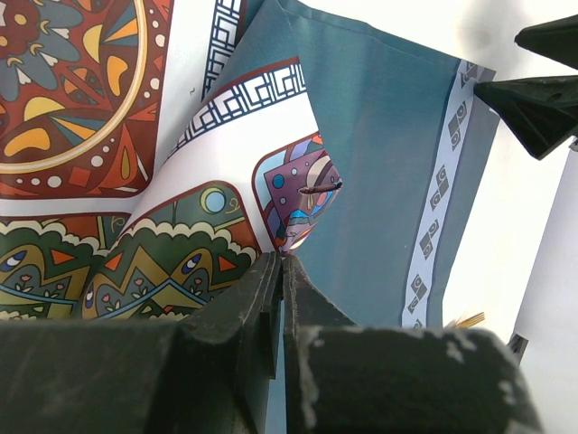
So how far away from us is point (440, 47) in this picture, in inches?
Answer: 9.7 inches
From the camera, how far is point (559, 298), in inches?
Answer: 26.5 inches
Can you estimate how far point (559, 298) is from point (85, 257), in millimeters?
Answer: 813 millimeters
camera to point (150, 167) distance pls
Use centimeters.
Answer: 14.4 centimeters
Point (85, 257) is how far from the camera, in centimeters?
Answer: 13.8 centimeters
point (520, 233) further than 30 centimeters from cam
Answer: yes
